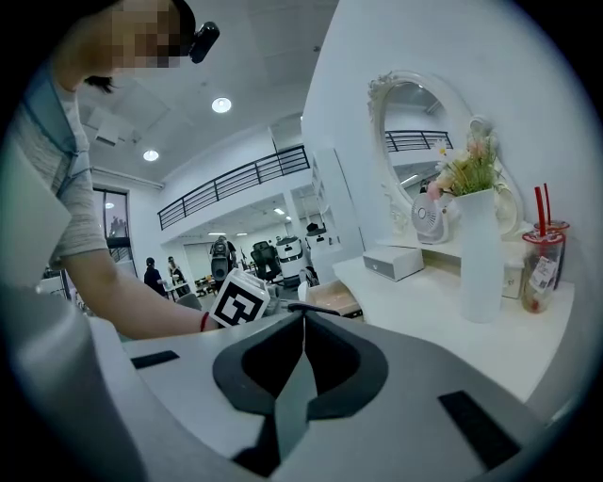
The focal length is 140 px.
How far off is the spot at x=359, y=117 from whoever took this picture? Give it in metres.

0.687 metres

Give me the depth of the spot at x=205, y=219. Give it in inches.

155.5 inches

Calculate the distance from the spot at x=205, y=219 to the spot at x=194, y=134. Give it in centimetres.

289.3 centimetres

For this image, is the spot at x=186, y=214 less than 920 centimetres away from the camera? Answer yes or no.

yes

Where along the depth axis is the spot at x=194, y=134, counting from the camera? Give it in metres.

3.219 metres

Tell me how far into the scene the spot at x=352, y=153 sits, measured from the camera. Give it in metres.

1.034 metres

